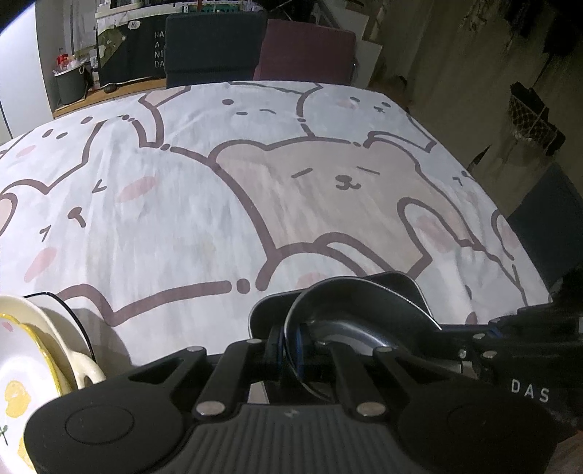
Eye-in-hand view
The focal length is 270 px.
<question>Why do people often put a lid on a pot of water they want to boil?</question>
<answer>The lid keeps heat in, so the water boils sooner.</answer>
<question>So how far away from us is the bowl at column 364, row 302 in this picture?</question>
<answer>The depth is 185 millimeters.</answer>
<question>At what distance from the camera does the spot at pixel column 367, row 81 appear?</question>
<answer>About 2014 millimeters.</answer>
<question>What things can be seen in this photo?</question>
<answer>Table, patterned cloth, dark dishes, pale round dishes, chairs, black gripper</answer>
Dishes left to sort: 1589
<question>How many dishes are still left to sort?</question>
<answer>There are 1589 dishes left to sort.</answer>
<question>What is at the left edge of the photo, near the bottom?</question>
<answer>It is a stack of pale, round dishes or cups, with a yellow-rimmed one among them.</answer>
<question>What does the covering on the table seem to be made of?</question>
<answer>Printed fabric</answer>
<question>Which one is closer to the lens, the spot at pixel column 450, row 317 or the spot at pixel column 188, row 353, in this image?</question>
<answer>The spot at pixel column 188, row 353, by the look of it.</answer>
